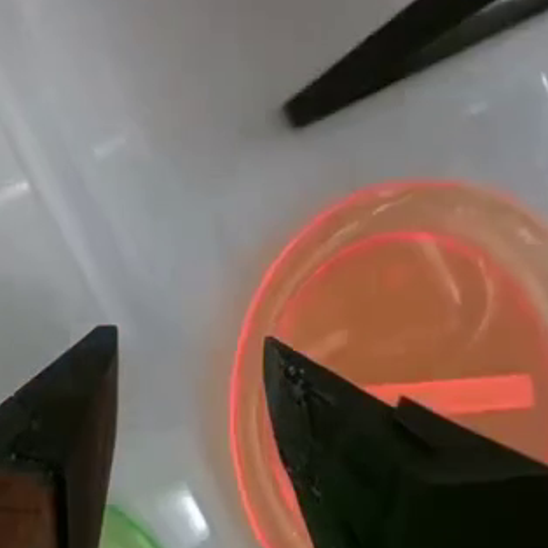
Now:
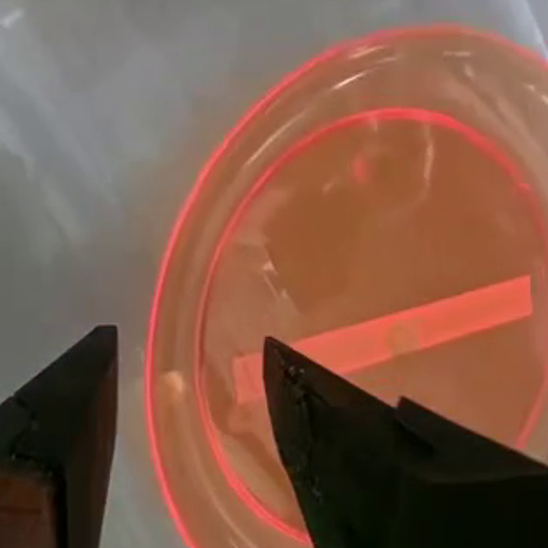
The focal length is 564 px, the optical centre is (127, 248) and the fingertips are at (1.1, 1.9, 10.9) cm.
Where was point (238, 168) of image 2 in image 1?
[301, 265]
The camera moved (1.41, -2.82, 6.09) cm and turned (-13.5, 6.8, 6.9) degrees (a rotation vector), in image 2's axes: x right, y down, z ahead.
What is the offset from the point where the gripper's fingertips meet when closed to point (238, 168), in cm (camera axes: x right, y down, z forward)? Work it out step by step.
In image 1: (301, 265)
Lens distortion: small
Corrected for the turn = (301, 265) rotated by (13.5, -6.8, -6.9) degrees = (226, 115)
Parallax in y = 115 - 168 = -53 px
Pixels from centre = 115 - 248 = -133 px
Depth = (focal length · move down - pixels from centre · move ahead) / parallax = (564 · (-2.82) - (-133) · 6.09) / (-53) = (-1590.48 - (-809.97)) / (-53) = -780.51 / (-53) = 14.7 cm
Right of the camera = (x - centre x) · depth / focal length = (238 - 127) · 14.7 / 564 = 2.9 cm
Down from the camera = (y - centre y) · depth / focal length = (168 - 248) · 14.7 / 564 = -2.1 cm
From the fingertips = (right, down, depth) - fingertips = (2.9, -2.1, 14.7) - (1.1, 1.9, 10.9) = (1.8, -4.0, 3.8) cm
Between the fingers? no
